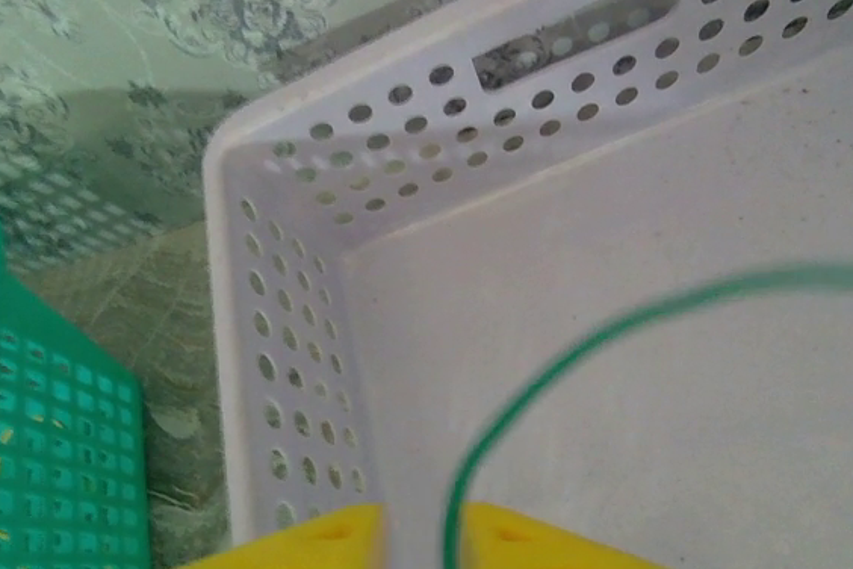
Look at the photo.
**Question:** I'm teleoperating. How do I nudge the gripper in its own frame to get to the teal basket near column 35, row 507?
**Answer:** 118 millimeters left, 59 millimeters down and 66 millimeters forward

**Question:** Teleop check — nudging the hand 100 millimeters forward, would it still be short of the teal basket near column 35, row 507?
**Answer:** no

